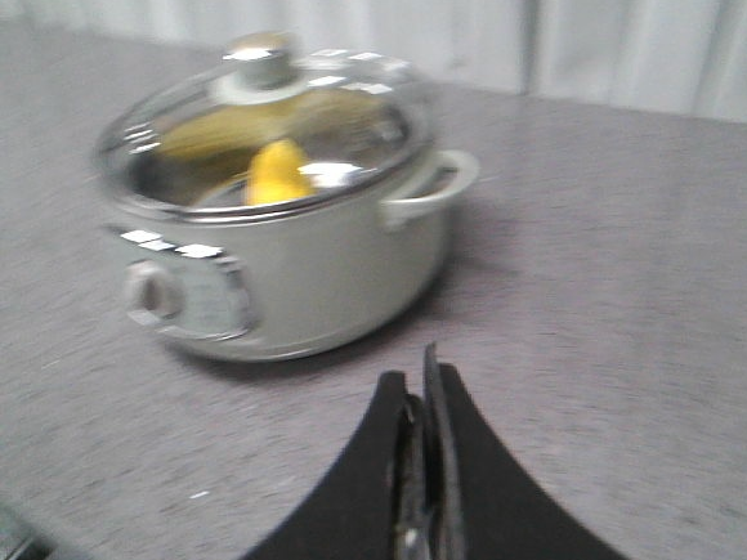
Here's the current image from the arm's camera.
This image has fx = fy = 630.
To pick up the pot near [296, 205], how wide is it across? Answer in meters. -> 0.252 m
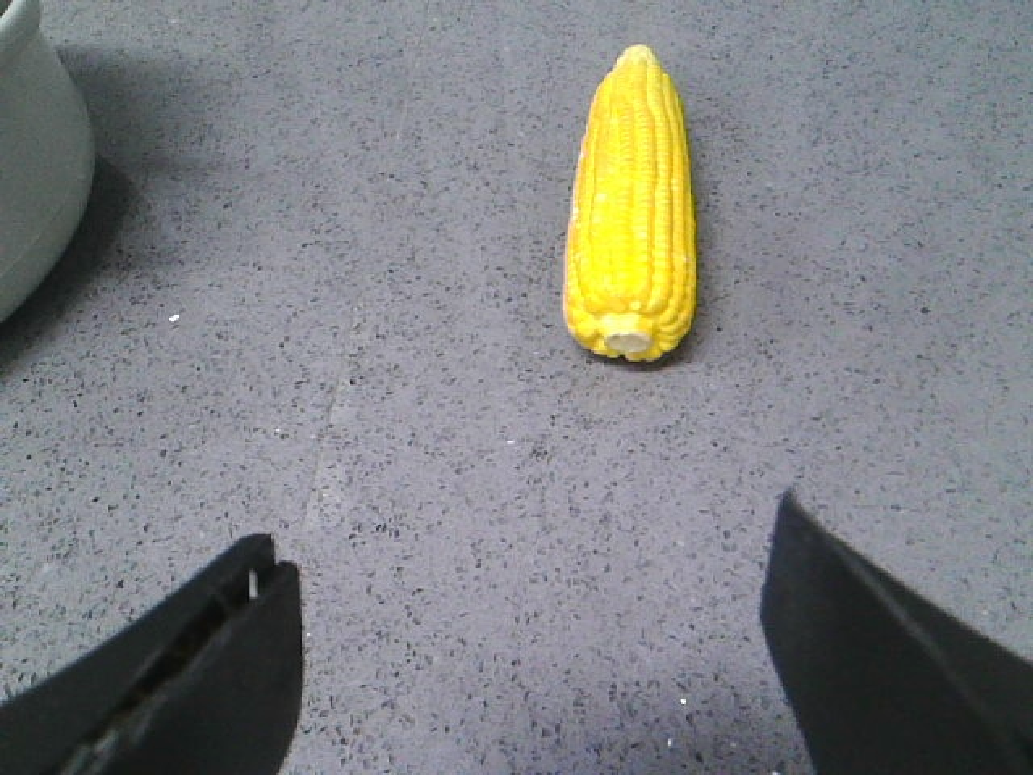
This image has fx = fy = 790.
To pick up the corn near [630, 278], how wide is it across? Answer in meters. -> 0.048 m
